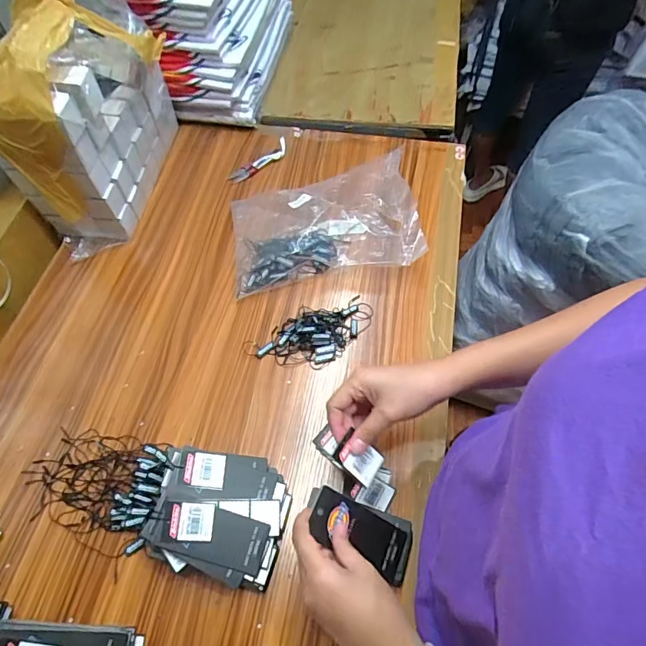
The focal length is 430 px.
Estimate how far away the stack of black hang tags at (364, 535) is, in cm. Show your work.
Edge pixels: (308, 507), (410, 552)
Actual size: about 11.1 cm
Size in the image = sqrt((410 - 308)^2 + (552 - 507)^2) = 111 px
Depth = focal length * actual size / size in the image = 430 * 11.1 / 111 = 43.0 cm
